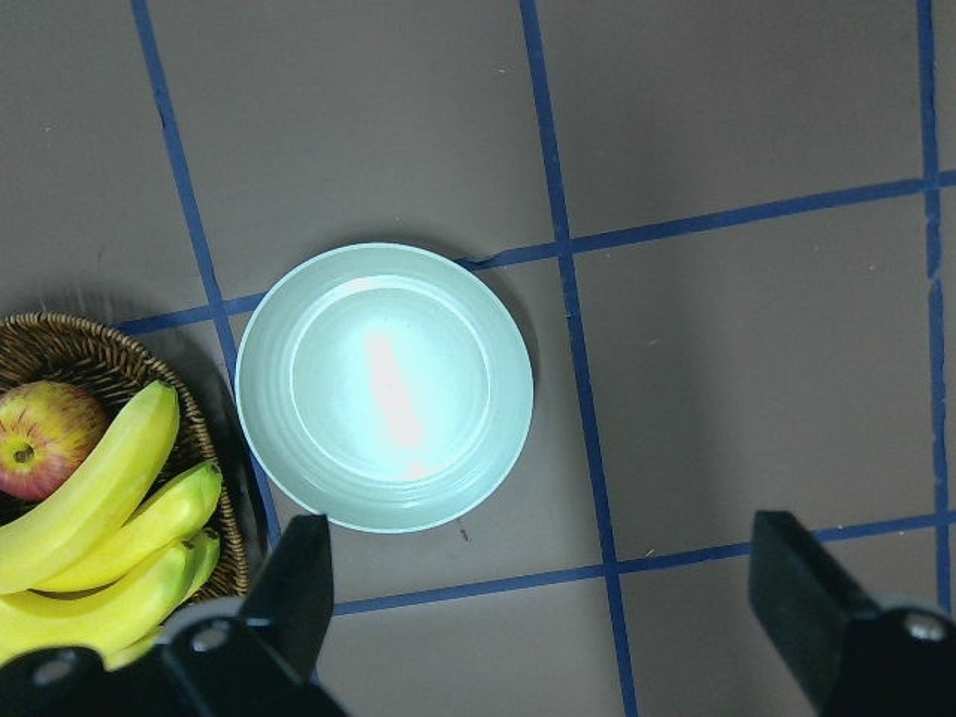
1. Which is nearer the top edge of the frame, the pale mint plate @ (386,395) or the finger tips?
the pale mint plate @ (386,395)
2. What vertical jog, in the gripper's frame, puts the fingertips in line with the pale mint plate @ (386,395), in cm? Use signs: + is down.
5.3
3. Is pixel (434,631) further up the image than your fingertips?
no
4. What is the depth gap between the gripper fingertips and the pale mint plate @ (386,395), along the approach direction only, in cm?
31.2
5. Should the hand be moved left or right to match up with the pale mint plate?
left
